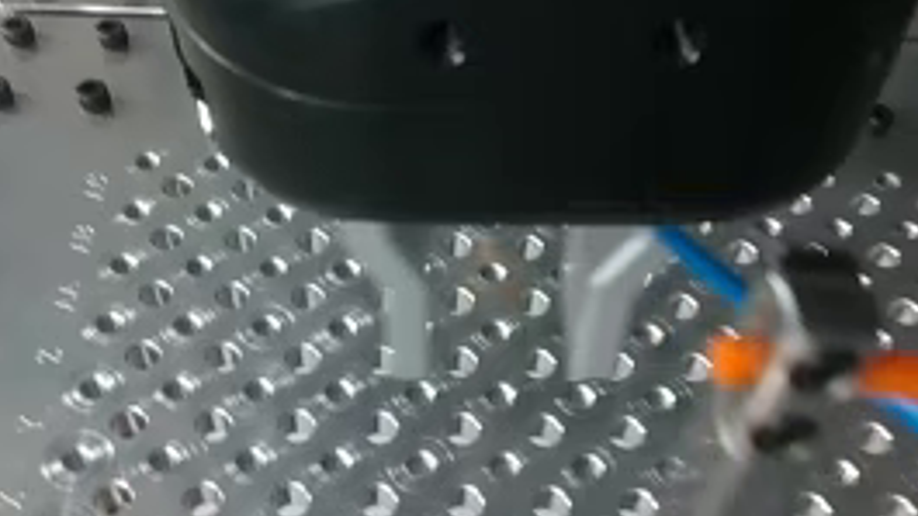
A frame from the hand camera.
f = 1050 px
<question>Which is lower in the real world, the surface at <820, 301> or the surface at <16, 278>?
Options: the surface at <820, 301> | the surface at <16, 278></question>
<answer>the surface at <16, 278></answer>
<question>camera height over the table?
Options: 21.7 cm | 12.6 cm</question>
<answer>21.7 cm</answer>
